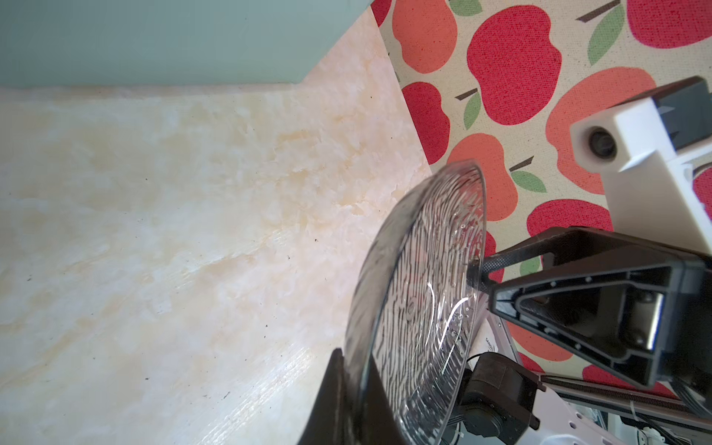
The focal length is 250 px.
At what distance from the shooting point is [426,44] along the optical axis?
0.546 m

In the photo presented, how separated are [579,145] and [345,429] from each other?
206 mm

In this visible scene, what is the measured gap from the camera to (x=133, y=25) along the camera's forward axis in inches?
7.24

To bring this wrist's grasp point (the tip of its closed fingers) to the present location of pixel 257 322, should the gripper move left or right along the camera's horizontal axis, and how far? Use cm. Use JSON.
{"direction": "left", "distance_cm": 10.2}

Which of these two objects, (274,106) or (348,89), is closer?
(274,106)

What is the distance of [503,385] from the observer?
307 mm

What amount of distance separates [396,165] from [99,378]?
1.504 ft

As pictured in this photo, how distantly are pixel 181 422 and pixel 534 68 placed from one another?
666 mm

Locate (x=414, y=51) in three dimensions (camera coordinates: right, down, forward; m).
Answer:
(0.146, -0.356, 0.569)

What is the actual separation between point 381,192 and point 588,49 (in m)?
0.380

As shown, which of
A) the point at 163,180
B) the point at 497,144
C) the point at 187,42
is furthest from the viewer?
the point at 497,144

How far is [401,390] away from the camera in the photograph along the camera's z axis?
0.127 meters

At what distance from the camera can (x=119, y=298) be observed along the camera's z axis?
212 mm

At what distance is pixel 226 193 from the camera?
11.09 inches

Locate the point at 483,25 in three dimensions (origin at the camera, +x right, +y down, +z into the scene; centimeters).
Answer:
(25.0, -33.9, 46.7)

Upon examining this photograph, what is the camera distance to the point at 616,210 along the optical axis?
16.6 cm

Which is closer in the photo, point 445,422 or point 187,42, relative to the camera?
point 445,422

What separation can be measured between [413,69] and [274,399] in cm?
64.2

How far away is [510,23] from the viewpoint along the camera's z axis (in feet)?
1.441

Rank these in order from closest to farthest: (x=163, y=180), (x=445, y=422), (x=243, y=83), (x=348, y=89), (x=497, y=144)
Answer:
(x=445, y=422)
(x=163, y=180)
(x=243, y=83)
(x=348, y=89)
(x=497, y=144)

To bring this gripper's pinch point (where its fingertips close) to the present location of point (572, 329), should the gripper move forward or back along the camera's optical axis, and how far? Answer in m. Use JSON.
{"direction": "forward", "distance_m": 0.048}

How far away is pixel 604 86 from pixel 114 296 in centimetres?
67.1

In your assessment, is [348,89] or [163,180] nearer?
[163,180]

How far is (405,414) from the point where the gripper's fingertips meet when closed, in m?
0.061

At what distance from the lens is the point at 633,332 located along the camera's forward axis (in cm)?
12.9

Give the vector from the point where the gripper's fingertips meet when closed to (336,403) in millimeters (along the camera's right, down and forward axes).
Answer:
(-3, -5, -28)

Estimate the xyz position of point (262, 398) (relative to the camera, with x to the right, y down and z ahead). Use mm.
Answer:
(-93, 178, 263)
